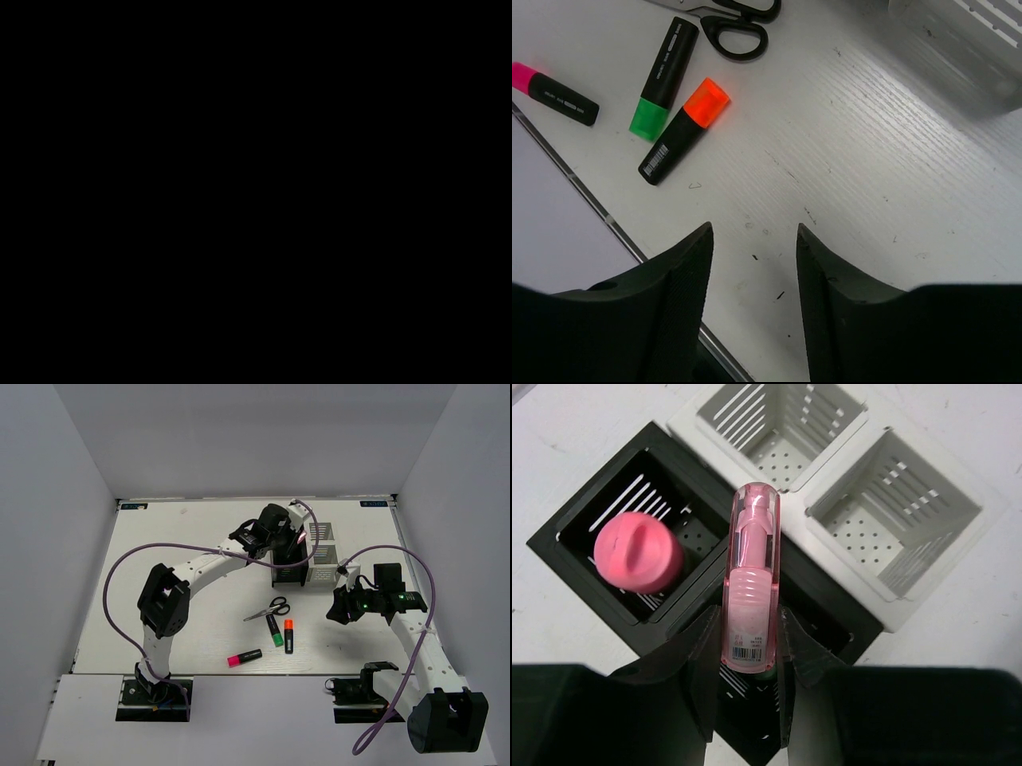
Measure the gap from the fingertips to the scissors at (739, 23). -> Roughly 18.0 cm
